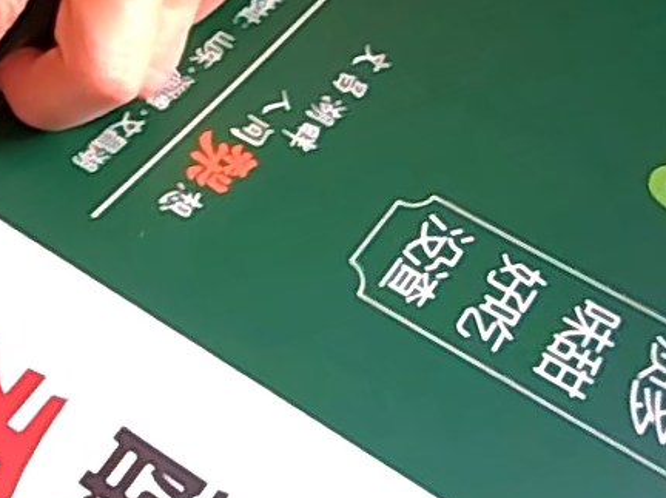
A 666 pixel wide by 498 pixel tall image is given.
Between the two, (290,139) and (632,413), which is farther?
(290,139)

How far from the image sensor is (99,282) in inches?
8.43

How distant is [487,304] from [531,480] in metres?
0.04

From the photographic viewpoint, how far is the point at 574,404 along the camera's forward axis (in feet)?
0.67

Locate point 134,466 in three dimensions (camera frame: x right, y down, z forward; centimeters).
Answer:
(-4.3, 4.7, 19.5)

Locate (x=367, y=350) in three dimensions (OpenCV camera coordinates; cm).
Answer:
(0.8, 2.4, 21.0)

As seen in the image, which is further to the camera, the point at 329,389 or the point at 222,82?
the point at 222,82

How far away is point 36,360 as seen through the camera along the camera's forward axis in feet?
0.68

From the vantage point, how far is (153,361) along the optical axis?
8.10 inches

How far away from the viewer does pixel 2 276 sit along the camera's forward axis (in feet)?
0.71

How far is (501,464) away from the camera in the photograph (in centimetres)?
19.5

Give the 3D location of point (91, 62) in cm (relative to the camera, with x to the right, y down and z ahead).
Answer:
(-5.5, -4.3, 20.9)

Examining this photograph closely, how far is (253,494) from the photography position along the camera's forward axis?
0.19 meters

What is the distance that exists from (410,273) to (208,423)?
62 millimetres

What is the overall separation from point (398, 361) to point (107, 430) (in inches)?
2.66

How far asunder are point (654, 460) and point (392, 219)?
87 mm

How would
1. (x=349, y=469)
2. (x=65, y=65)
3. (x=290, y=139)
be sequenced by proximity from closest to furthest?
(x=349, y=469) → (x=65, y=65) → (x=290, y=139)

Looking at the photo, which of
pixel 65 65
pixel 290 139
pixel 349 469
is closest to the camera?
pixel 349 469

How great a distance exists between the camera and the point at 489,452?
0.20m

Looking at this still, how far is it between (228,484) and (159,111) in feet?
0.35

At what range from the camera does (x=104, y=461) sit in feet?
0.64

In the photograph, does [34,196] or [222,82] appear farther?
[222,82]

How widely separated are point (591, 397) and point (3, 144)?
0.16 meters
